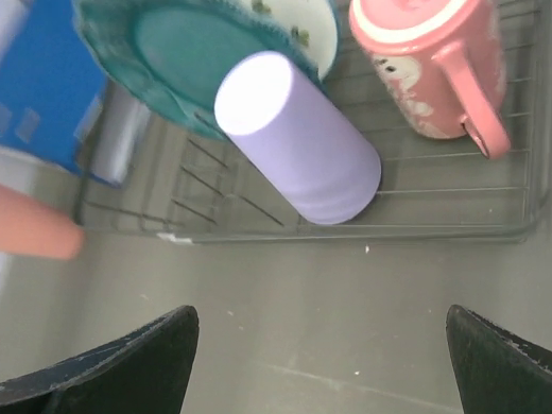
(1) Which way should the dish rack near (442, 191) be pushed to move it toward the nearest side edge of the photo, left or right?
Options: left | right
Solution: right
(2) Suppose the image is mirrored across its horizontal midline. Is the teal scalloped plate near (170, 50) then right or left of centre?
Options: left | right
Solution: left
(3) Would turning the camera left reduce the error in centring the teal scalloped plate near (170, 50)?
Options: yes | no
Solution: yes
